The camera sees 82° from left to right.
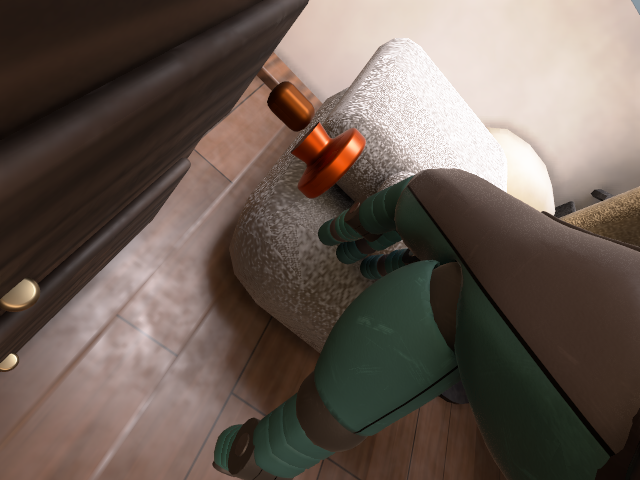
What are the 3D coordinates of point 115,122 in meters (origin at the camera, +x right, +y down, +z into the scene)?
(-0.089, -0.051, 0.161)

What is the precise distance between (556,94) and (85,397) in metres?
1.41

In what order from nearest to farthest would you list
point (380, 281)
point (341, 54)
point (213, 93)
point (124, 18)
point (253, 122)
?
point (380, 281) < point (124, 18) < point (213, 93) < point (253, 122) < point (341, 54)

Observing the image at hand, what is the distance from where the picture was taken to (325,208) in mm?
722

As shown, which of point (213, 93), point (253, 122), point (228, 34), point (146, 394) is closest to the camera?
point (228, 34)

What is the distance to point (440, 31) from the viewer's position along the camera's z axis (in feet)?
3.66

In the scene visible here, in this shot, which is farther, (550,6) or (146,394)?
(550,6)

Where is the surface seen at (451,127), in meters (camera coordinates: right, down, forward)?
(0.297, -0.254, 0.835)

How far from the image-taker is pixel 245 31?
0.24 meters

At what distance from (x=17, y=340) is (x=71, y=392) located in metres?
0.29

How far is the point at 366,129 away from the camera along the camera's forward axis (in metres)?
0.63

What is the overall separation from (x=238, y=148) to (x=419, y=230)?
40.42 inches

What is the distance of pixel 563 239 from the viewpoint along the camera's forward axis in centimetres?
6.8

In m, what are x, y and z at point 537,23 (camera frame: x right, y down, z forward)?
(0.602, -0.600, 1.023)

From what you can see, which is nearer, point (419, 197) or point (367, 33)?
point (419, 197)

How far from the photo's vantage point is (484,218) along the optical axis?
0.08 metres

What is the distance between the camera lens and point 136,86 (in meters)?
0.17

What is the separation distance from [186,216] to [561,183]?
124.8 centimetres

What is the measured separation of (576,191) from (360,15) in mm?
952

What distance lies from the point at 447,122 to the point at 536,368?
0.86 meters

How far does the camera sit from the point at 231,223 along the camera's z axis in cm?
94.9

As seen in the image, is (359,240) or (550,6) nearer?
(359,240)

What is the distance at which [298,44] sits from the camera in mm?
1290
